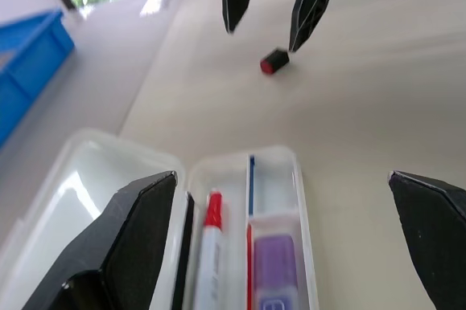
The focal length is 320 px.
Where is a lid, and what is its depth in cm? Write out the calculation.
Position in the image: (274, 251)
Edges: (272, 236), (276, 288)
Size in pixels = √((276 − 272)² + (288 − 236)²) = 52 px
Physical size ≈ 3.3 cm
Depth = focal length × physical size / size in pixels = 320 × 3.3 / 52 = 20.3 cm
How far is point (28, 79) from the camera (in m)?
0.449
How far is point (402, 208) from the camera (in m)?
0.097
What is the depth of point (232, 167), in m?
0.262
